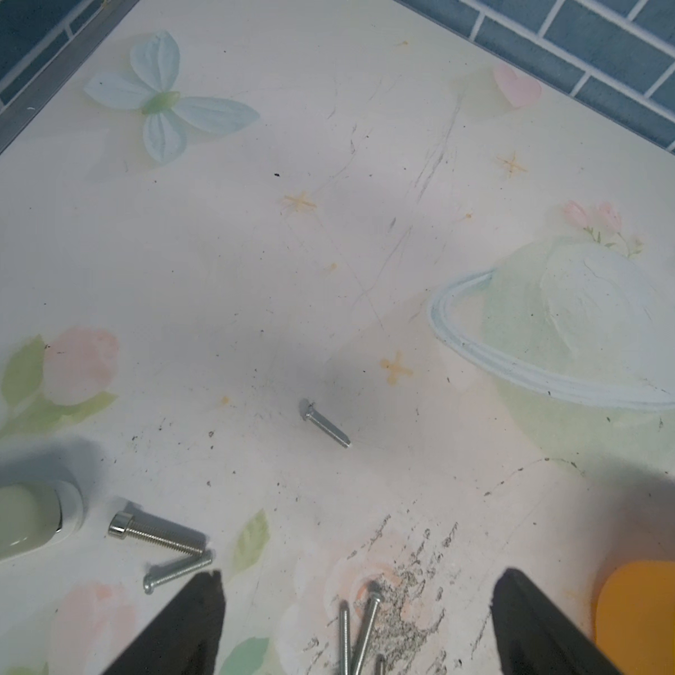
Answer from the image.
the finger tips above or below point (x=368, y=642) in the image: above
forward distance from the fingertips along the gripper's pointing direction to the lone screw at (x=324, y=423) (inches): 5.2
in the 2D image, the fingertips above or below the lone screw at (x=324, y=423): below
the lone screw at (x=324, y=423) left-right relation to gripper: left
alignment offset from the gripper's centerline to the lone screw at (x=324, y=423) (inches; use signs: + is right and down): -0.8, 2.0
